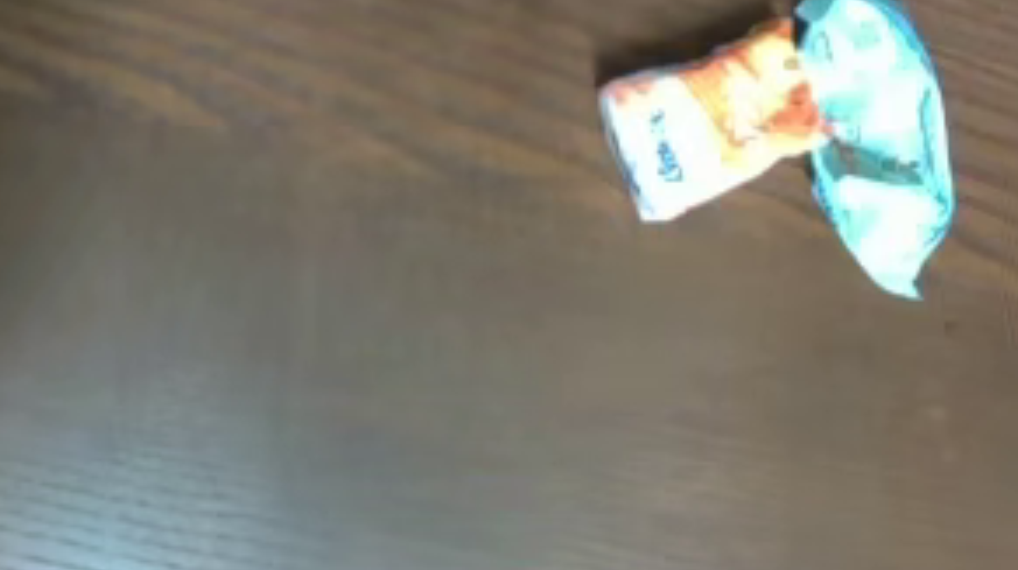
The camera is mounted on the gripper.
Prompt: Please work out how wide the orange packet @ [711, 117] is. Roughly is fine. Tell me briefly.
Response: The orange packet @ [711, 117]: about 0.04 m.

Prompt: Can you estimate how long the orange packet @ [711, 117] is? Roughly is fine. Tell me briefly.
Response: Around 0.07 m long.

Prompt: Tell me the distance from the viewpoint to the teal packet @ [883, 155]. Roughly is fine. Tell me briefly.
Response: About 0.41 m.

